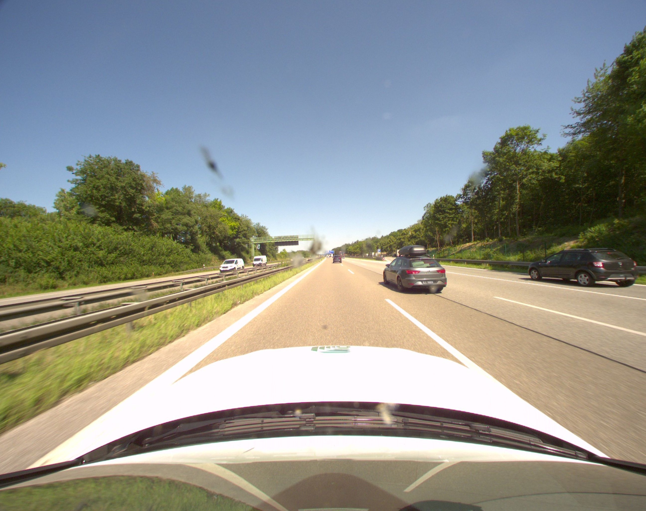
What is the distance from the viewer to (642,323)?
16.7ft

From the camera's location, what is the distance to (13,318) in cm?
495

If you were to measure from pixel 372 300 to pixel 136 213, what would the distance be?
42.9 meters

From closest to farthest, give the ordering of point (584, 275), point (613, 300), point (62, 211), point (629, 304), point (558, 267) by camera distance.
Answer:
point (629, 304)
point (613, 300)
point (584, 275)
point (558, 267)
point (62, 211)

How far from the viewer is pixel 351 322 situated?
572 cm

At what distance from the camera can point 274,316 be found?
6479 mm

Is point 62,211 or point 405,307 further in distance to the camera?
point 62,211

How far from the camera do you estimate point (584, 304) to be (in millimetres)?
7041

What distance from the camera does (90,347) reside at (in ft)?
12.7

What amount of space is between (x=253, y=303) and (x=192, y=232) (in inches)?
1794

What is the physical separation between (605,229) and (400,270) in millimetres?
20889

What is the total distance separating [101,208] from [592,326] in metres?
47.8

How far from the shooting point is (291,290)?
11.3m

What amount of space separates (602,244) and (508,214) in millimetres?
37488

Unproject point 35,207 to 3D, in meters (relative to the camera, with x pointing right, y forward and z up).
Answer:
(-70.70, 58.52, 11.18)

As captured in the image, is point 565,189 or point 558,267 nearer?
point 558,267

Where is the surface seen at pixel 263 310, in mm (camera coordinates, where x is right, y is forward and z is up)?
(-1918, 7243, -1664)

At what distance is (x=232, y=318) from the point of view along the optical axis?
6361 mm

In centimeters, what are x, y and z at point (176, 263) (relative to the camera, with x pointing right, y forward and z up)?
(-2504, 4002, -148)

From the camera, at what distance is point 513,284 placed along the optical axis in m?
11.8

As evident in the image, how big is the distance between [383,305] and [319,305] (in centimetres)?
203

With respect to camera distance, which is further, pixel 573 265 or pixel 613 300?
pixel 573 265

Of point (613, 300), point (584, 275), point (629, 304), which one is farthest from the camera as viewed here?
point (584, 275)
